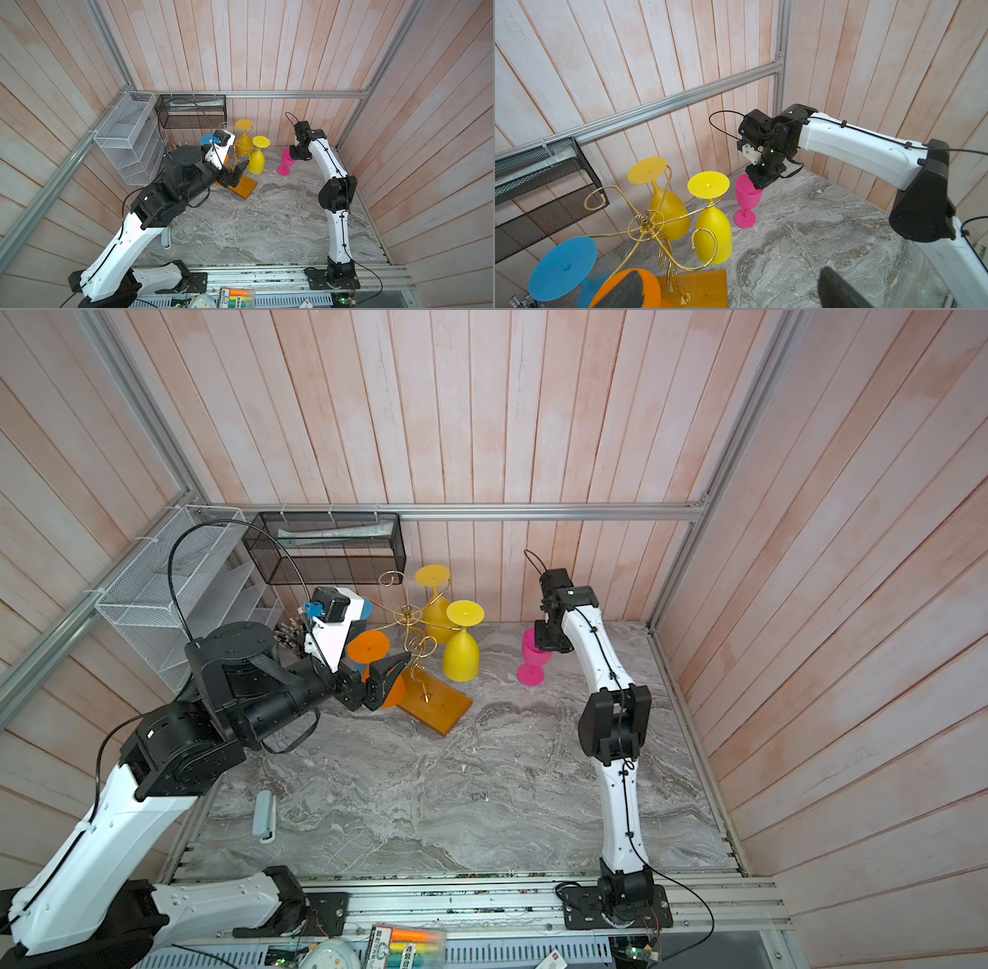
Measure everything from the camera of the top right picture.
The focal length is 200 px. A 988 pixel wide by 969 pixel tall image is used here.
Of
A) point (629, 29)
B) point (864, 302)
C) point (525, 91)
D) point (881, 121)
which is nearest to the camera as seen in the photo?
point (864, 302)

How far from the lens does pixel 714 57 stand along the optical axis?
0.66 m

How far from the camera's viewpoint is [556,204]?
447 millimetres

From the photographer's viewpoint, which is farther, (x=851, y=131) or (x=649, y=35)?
(x=649, y=35)

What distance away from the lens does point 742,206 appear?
614mm

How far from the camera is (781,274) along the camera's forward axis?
1.773 ft

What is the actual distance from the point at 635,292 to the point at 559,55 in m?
0.54

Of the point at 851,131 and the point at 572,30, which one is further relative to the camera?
the point at 572,30

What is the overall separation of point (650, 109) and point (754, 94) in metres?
0.44

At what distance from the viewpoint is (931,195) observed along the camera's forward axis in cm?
29.9

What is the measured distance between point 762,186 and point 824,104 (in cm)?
45.9

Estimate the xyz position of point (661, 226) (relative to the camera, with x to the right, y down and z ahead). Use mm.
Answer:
(-127, 109, 301)

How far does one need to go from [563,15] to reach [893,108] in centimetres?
87.2

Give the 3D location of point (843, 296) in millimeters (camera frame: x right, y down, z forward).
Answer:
(38, 50, 73)

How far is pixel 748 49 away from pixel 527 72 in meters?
0.61

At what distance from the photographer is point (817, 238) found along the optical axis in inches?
24.56

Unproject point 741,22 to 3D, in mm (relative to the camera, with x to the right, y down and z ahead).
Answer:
(-2, -402, 680)

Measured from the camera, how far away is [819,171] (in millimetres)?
920

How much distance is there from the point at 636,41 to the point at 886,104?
739 millimetres

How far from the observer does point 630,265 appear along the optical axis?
22.51 inches

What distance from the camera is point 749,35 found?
0.72 metres

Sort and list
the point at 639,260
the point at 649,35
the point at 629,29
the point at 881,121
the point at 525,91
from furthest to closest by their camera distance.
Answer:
the point at 881,121, the point at 639,260, the point at 649,35, the point at 629,29, the point at 525,91

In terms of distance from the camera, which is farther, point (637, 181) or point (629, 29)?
point (629, 29)
